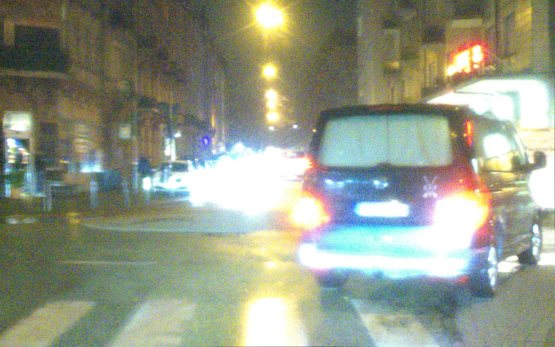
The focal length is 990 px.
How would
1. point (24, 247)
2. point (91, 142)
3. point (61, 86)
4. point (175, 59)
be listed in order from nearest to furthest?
point (24, 247)
point (61, 86)
point (91, 142)
point (175, 59)

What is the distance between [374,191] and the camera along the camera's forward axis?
929 centimetres

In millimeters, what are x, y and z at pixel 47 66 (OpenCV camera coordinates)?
(-8193, -3699, 35624)

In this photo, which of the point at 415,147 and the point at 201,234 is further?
the point at 201,234

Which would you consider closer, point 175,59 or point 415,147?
point 415,147

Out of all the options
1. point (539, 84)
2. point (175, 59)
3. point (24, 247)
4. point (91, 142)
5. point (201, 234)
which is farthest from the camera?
point (175, 59)

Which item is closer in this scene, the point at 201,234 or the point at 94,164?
the point at 201,234

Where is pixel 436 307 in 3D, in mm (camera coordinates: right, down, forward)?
(1507, 1283, 9304)

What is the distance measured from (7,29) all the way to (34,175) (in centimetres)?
540

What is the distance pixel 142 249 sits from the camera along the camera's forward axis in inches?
581

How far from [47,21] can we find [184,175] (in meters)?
7.54

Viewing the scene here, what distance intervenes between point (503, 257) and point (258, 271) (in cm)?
346

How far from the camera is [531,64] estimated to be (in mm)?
30745

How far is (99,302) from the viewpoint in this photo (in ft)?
32.1

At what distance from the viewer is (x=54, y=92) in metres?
36.5

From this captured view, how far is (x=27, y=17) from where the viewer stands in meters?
35.1

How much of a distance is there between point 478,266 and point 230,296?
2.57 metres

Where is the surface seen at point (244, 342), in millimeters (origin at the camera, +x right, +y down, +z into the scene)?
(-249, 1357, 7860)

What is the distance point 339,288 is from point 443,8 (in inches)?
1537

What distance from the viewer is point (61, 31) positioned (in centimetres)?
3580

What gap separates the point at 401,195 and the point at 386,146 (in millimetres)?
493

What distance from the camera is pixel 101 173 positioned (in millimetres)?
44569

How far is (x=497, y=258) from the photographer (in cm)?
979
